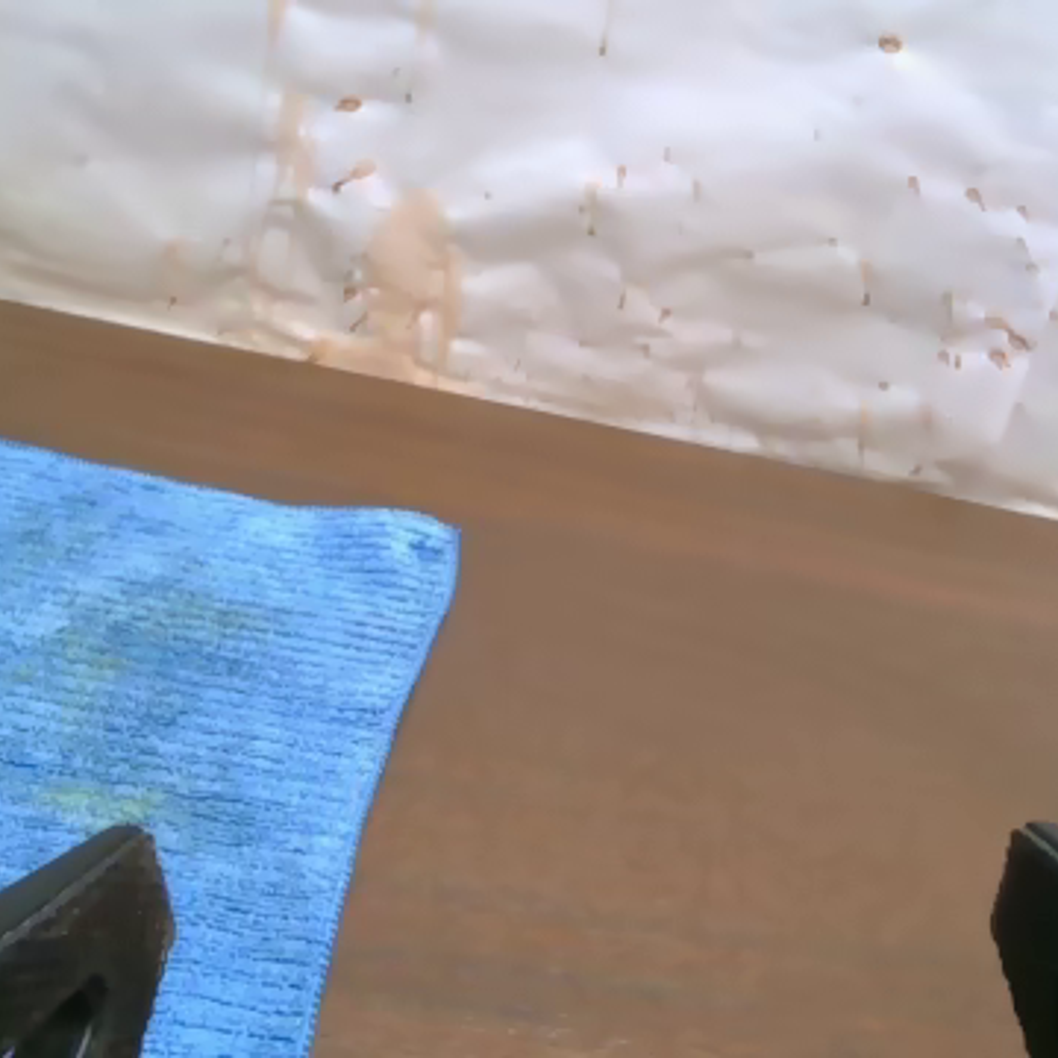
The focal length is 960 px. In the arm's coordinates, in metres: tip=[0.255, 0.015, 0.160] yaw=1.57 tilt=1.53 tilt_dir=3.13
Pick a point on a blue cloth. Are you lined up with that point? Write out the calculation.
Blue cloth: at (1, 645)
Spot straight below the gripper: below the picture
Gap right in the picture ≈ -0.186 m
Gap up in the picture ≈ 0.203 m
Picture right, in the arm's axes = (cos(yaw), sin(yaw)) = (cos(1.57), sin(1.57)) = (0.001, 1.000)
Picture up, in the arm's axes = (-sin(yaw), cos(yaw)) = (-1.000, 0.001)
Move = gap right × picture right + gap up × picture up = -0.186 × (0.001, 1.000) + 0.203 × (-1.000, 0.001) = (-0.203, -0.186) m
Target = tip + move = (0.255, 0.015) + (-0.203, -0.186) = (0.052, -0.171) m
Length of the move = √((-0.203)² + (-0.186)²) = 0.275 m
Lined up (within 0.02 m)? 0.275 ≥ 0.02, so no
